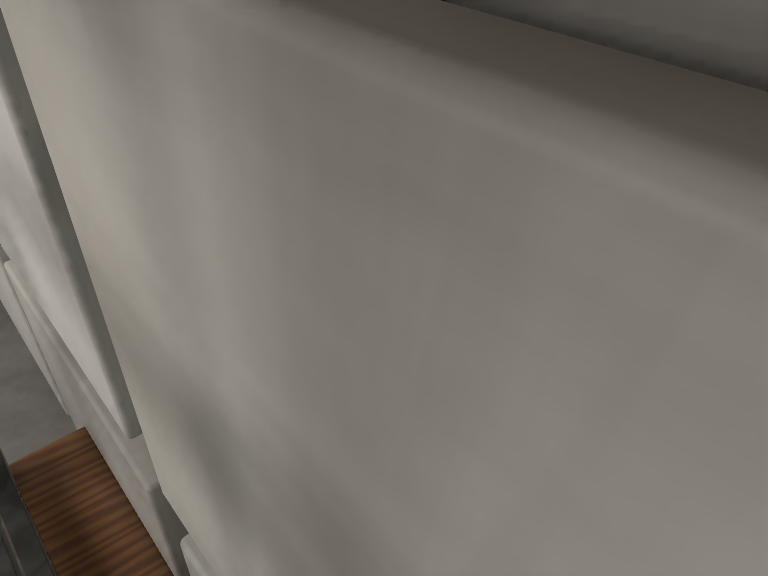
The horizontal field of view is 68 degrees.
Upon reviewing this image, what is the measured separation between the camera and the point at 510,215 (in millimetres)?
122

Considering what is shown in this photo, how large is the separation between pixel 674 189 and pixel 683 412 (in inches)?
1.70

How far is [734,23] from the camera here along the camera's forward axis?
12.9cm

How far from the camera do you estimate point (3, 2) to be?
1.235ft

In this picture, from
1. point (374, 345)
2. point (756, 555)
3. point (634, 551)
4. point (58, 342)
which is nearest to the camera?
point (756, 555)

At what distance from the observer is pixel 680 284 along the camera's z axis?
9.9 centimetres

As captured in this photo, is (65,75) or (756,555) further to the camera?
(65,75)

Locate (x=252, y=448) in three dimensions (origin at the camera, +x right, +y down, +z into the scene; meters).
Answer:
(-0.079, 0.096, 0.343)

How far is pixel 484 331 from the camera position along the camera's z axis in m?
0.142

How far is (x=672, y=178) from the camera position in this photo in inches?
3.71

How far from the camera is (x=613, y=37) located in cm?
15.0

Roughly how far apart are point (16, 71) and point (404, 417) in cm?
51.5

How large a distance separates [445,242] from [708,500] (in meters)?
0.077

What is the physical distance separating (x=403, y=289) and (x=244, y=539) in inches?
15.17

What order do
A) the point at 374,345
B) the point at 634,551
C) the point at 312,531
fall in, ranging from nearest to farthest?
the point at 634,551 → the point at 374,345 → the point at 312,531

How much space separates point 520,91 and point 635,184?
31mm

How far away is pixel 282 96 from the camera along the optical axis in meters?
0.170

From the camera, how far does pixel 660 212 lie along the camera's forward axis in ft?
0.317

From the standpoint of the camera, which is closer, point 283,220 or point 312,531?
point 283,220

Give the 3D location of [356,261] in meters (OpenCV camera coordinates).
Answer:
(-0.008, -0.008, 0.174)

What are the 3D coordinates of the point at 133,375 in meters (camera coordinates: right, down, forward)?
(-0.246, 0.086, 0.563)

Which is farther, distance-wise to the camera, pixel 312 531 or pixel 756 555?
pixel 312 531

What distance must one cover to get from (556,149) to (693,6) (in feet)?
0.204
